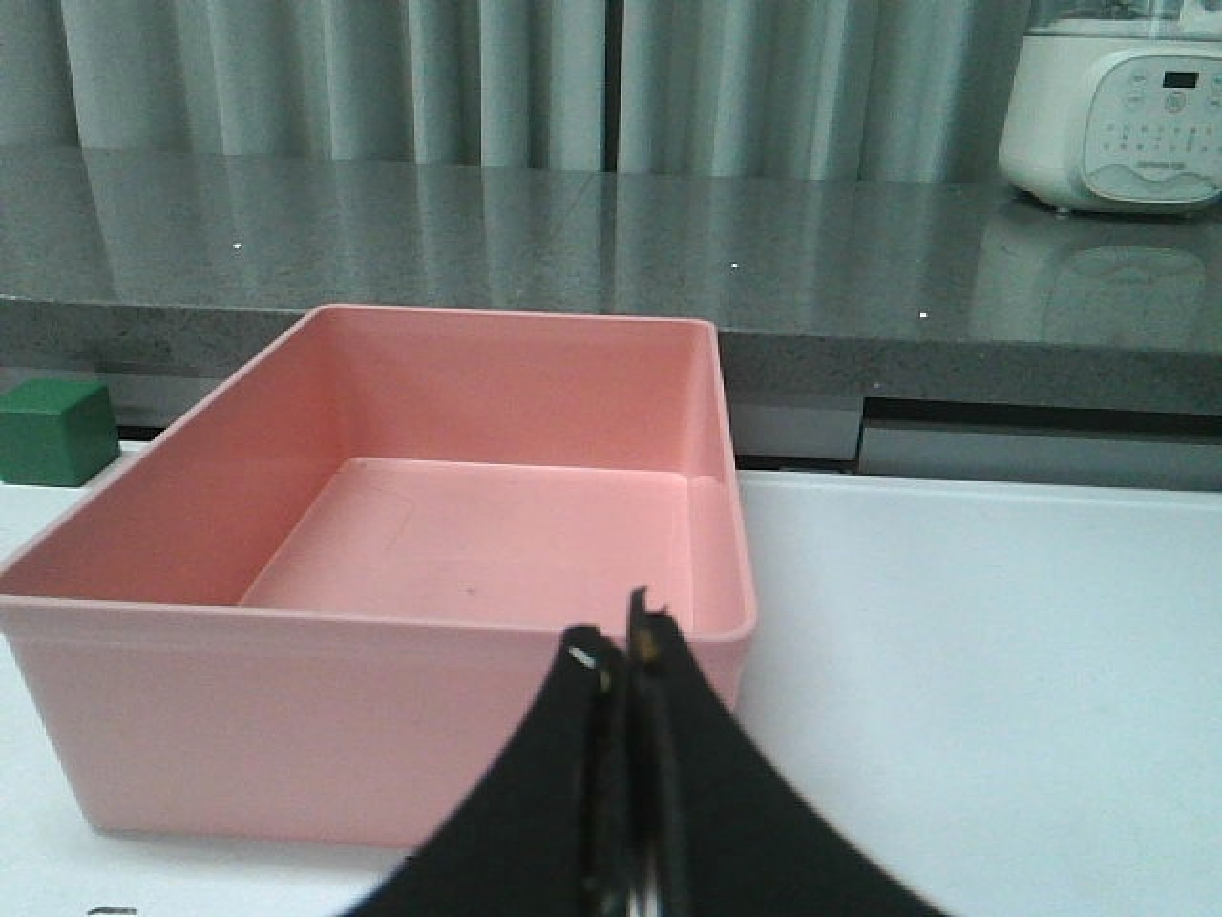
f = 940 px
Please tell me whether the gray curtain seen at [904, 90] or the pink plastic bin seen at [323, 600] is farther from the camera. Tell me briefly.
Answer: It would be the gray curtain.
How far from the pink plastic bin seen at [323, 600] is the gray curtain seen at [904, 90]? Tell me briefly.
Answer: Just about 0.984 m.
